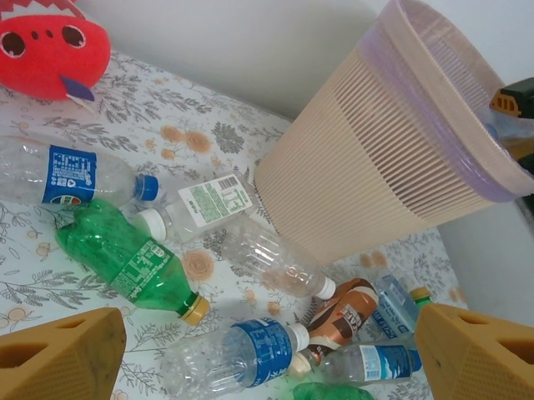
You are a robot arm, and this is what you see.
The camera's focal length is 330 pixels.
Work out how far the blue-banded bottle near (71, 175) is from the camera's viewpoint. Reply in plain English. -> About 31.3 cm from the camera.
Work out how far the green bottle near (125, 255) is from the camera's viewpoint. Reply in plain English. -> About 30.6 cm from the camera.
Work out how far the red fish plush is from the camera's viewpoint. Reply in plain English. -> About 33.7 cm from the camera.
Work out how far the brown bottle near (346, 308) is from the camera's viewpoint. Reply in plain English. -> About 42.7 cm from the camera.
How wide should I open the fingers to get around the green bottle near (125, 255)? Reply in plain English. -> Probably around 5.8 cm.
